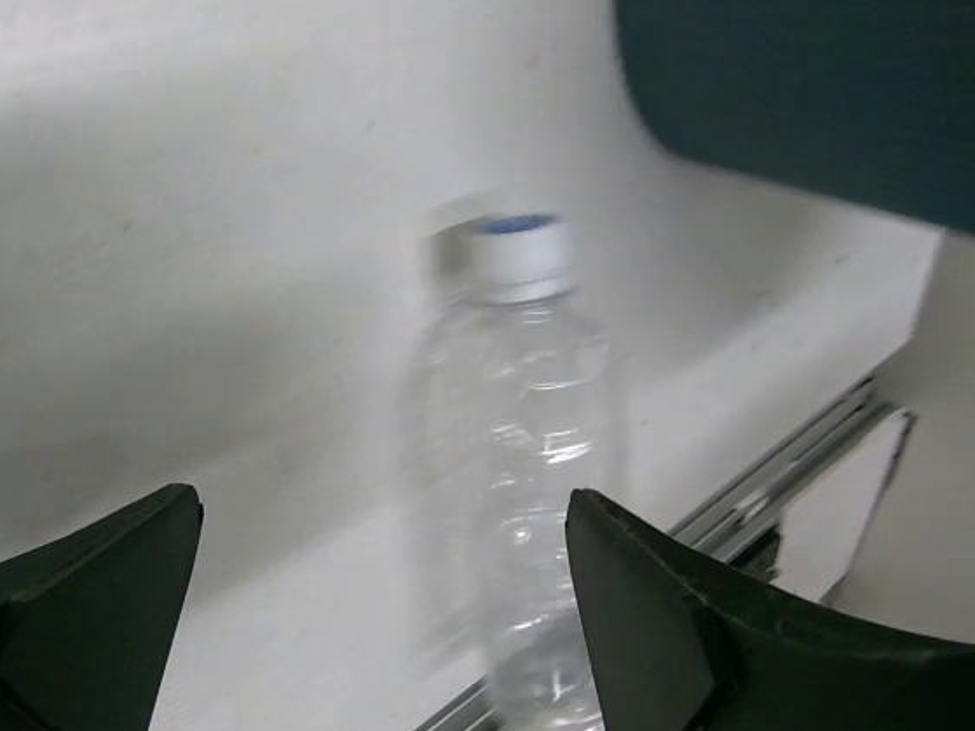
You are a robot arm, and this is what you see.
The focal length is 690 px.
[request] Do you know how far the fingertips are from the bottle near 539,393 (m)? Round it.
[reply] That's about 0.17 m.
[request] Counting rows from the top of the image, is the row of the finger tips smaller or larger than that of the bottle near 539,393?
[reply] The row number is larger for the finger tips.
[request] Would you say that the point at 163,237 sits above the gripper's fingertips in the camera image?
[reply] Yes.
